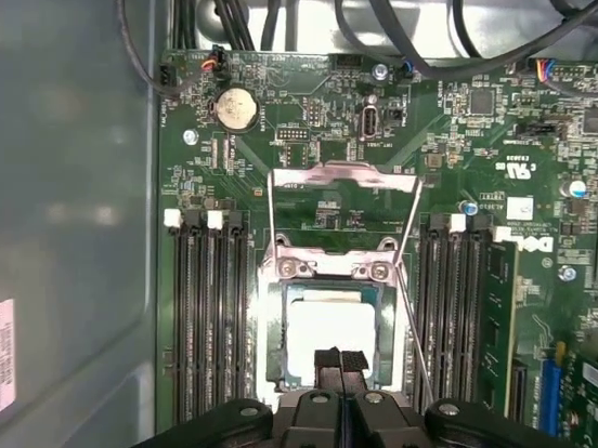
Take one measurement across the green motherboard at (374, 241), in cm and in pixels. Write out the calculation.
Physical span ~ 22.9 cm
Edges: (159, 241), (597, 243)
Span in the image = sqrt((597 - 159)**2 + (243 - 241)**2) = 438 px
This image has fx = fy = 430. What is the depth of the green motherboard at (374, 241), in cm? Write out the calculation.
Distance = focal length * physical span / span in the image = 430 * 22.9 / 438 = 22.5 cm
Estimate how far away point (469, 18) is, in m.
0.229
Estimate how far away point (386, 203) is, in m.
0.222
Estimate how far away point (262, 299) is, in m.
0.224
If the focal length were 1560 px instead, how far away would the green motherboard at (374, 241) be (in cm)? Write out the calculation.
Distance = focal length * physical span / span in the image = 1560 * 22.9 / 438 = 81.6 cm
